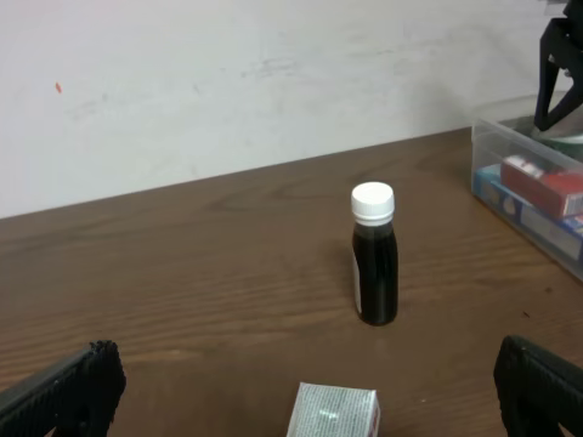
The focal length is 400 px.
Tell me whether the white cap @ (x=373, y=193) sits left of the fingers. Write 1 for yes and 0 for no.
0

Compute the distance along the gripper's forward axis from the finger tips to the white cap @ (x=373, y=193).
Still 7.4 inches.

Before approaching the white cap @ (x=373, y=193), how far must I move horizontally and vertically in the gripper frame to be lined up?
The gripper should go 2.1 inches right and 1.3 inches down.

